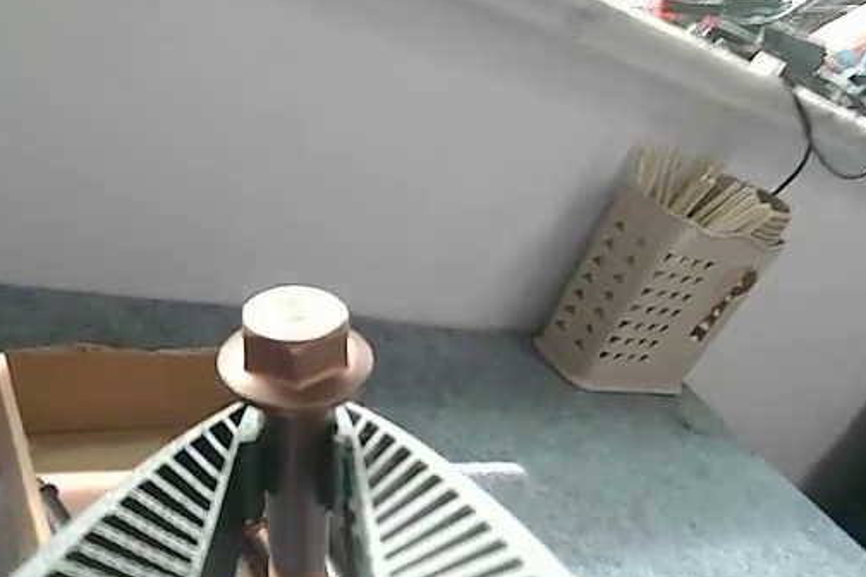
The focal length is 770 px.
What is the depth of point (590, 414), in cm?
60.9
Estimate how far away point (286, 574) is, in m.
0.138
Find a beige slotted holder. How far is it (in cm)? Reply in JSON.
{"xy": [658, 284], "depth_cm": 61.0}
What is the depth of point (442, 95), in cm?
51.5
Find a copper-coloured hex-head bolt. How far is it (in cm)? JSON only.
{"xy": [296, 358], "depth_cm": 10.9}
